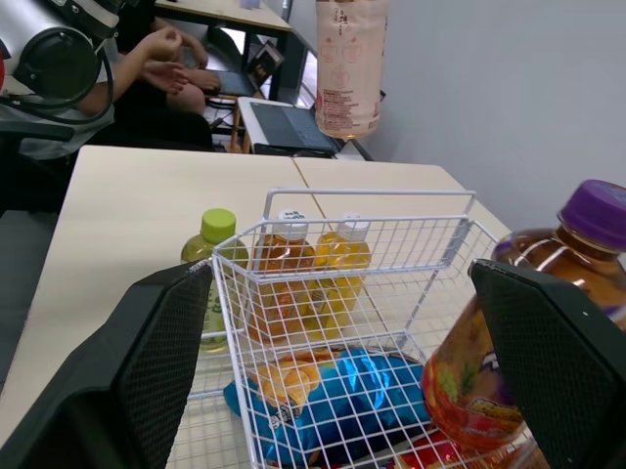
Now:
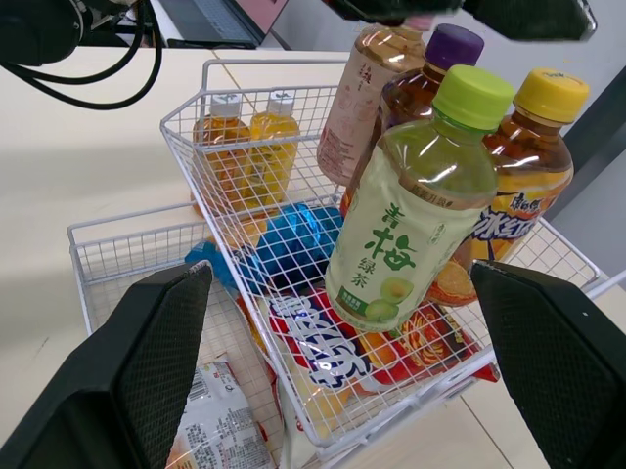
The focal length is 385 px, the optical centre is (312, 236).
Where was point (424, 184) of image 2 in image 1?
hidden
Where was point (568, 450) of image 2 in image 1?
on the gripper
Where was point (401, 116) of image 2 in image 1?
hidden
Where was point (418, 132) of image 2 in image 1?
hidden
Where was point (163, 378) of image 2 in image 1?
on the gripper
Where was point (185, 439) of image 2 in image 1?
out of view
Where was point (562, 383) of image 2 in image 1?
on the gripper
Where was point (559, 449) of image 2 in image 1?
on the gripper
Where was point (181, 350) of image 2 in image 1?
on the gripper
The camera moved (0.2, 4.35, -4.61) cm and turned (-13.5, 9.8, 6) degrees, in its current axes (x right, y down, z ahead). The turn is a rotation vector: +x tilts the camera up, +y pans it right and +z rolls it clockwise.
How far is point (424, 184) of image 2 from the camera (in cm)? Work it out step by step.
Same point in image 1: hidden, so can't triangulate
Estimated depth ≈ 17.6 cm
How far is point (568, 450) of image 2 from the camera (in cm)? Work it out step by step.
Same point in image 1: it moves with the camera, so can't triangulate
Estimated depth ≈ 6.6 cm
